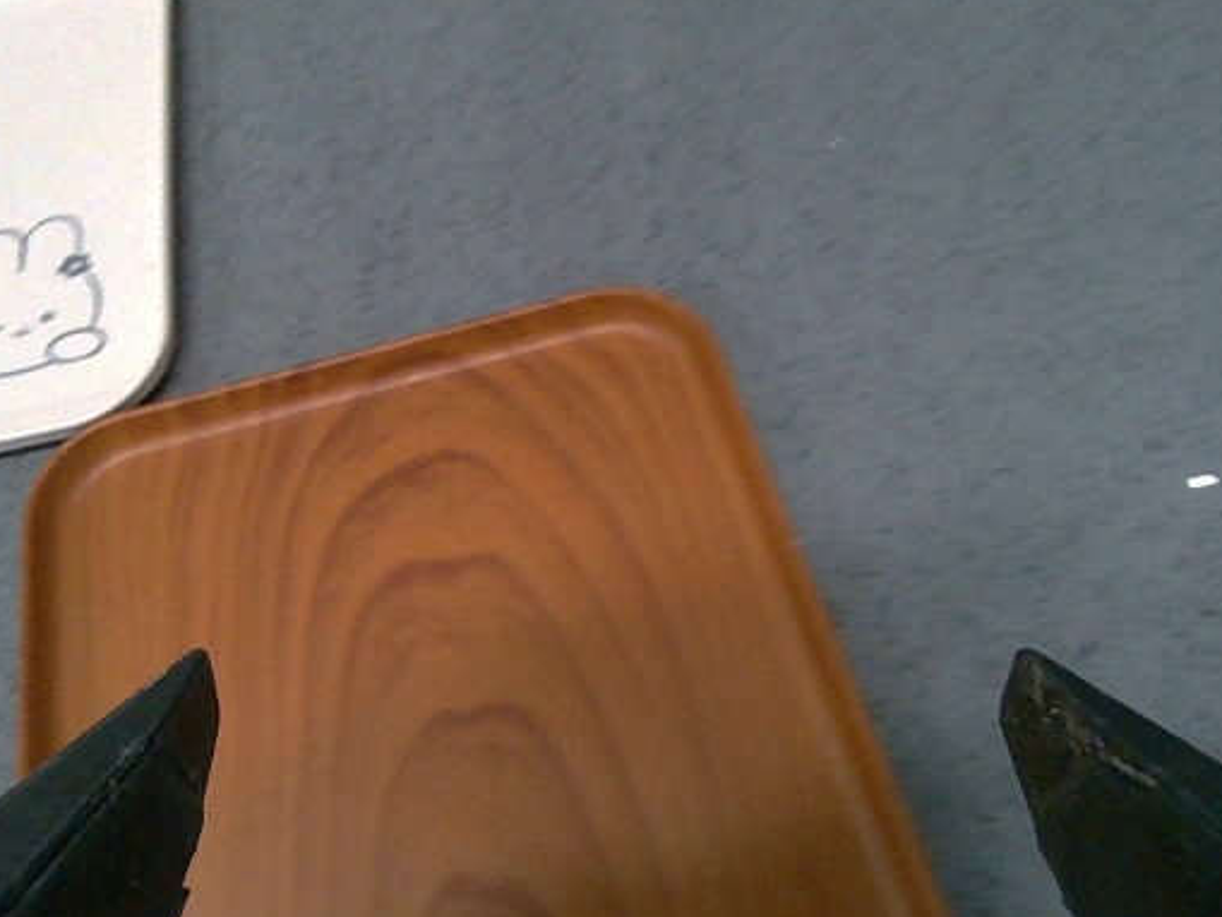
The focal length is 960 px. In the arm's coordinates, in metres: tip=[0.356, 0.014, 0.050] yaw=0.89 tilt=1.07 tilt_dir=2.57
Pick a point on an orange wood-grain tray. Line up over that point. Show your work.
Orange wood-grain tray: at (462, 666)
Going straight down, the gripper lands at: (657, 870)
Error right in the image ~ -0.049 m
Error up in the image ~ 0.052 m
Image right, in the arm's axes = (cos(yaw), sin(yaw)) = (cos(0.89), sin(0.89)) = (0.629, 0.777)
Image up, in the arm's axes = (-sin(yaw), cos(yaw)) = (-0.777, 0.629)
Move = error right * image right + error up * image up = -0.049 * (0.629, 0.777) + 0.052 * (-0.777, 0.629) = (-0.071, -0.005) m
New position = tip + move = (0.356, 0.014) + (-0.071, -0.005) = (0.285, 0.009) m
Distance to move = sqrt((-0.071)**2 + (-0.005)**2) = 0.071 m
Lined up before moving (within 0.02 m)? 0.071 >= 0.02, so no
